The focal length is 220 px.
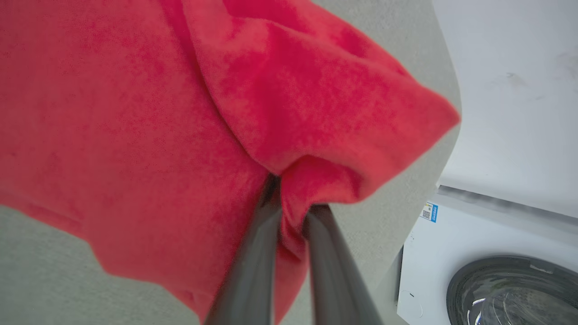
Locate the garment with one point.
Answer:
[136,112]

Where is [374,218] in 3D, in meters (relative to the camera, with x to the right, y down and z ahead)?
(0.096, 0.064, 0.245)

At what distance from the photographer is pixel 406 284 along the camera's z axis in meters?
1.012

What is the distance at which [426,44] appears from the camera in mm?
245

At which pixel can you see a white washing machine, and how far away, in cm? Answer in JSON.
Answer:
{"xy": [496, 261], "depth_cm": 66.9}

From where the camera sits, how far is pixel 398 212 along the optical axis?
0.894 ft

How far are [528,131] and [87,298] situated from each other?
2.613ft

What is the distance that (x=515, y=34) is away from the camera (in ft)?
1.195

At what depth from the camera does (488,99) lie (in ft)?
1.610

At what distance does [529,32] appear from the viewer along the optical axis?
34.8 cm

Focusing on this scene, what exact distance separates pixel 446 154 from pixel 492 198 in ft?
2.337

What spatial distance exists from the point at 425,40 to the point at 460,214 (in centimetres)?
75.7

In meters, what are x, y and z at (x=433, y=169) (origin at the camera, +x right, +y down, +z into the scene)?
(0.199, 0.011, 0.298)

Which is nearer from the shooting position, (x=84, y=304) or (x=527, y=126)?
(x=84, y=304)

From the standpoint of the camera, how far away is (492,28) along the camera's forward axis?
37.8 centimetres

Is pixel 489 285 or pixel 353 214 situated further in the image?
pixel 489 285

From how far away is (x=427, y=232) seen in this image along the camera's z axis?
34.62 inches

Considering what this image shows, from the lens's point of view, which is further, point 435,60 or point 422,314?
point 422,314

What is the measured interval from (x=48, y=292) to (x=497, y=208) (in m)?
1.072
